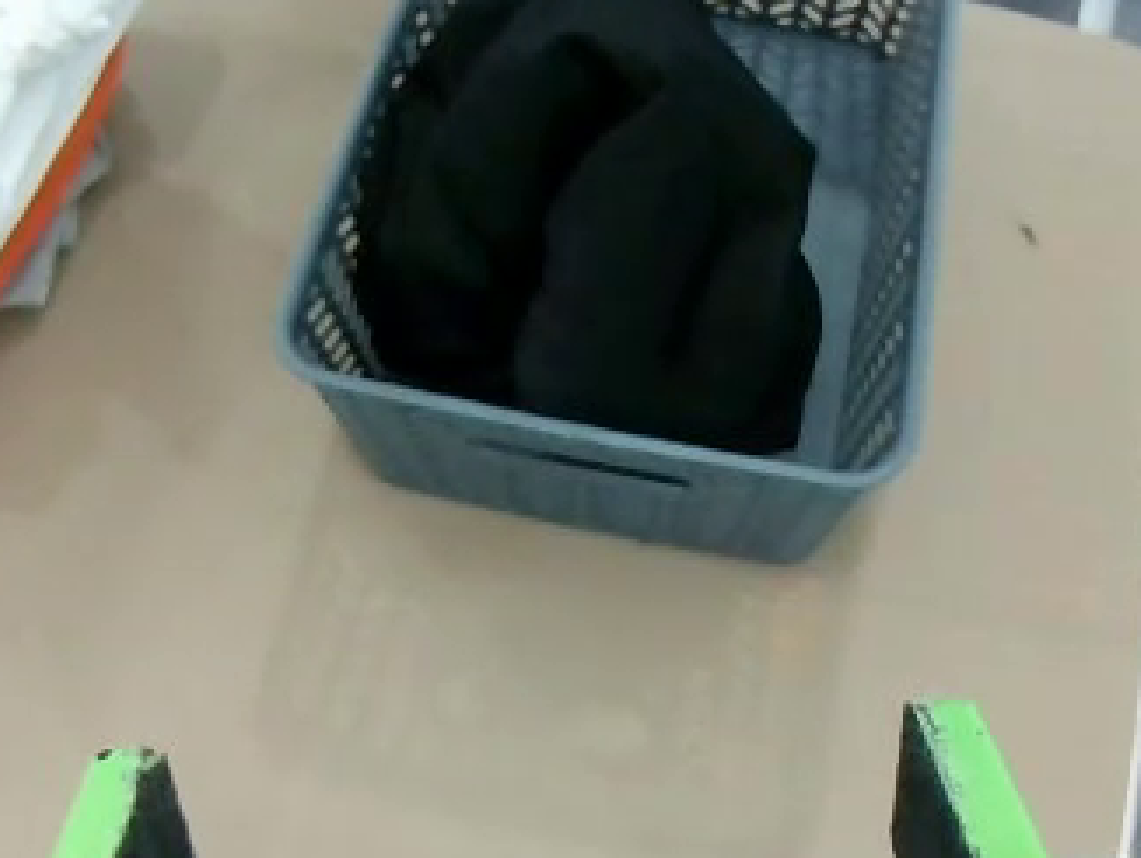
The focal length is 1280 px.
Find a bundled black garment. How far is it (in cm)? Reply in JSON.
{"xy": [586, 187], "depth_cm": 41.9}
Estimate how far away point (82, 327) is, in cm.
57.0
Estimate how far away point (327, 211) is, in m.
0.448
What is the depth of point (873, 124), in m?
0.609
